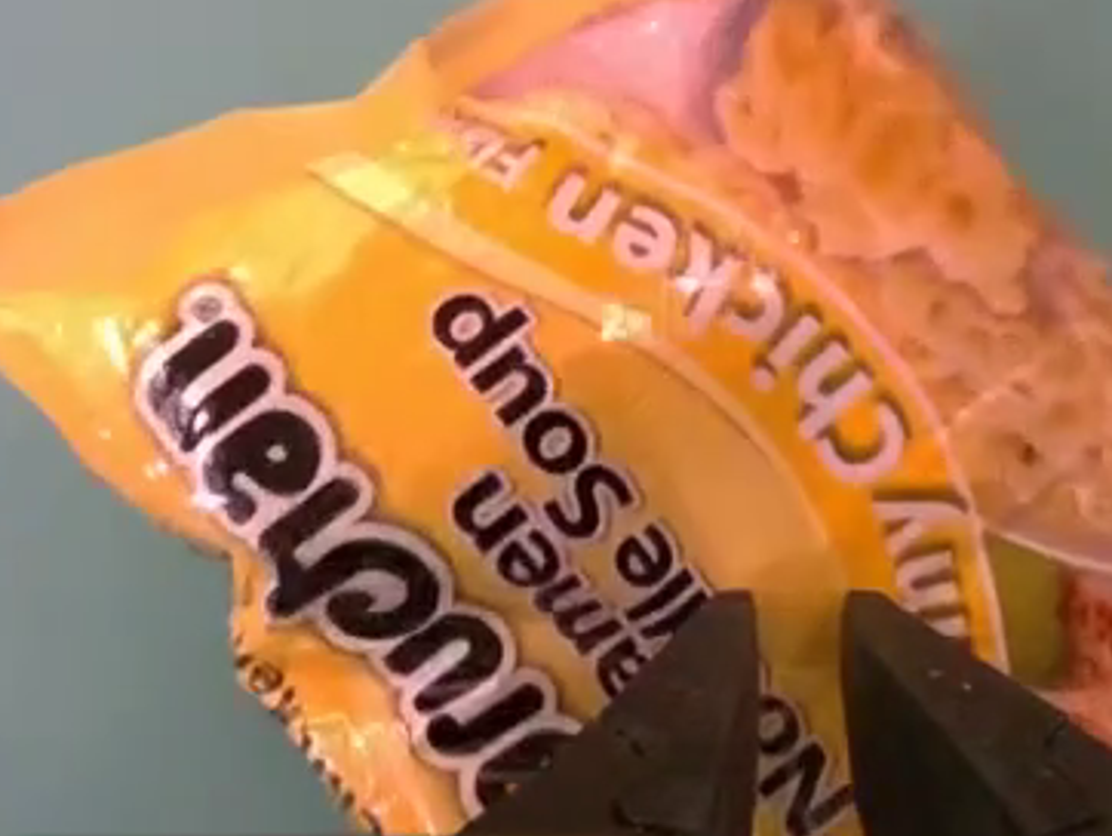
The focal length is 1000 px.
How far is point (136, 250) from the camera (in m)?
0.099
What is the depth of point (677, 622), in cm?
10.2
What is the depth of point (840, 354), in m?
0.102
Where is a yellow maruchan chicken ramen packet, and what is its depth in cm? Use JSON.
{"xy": [732, 484], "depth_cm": 10.3}
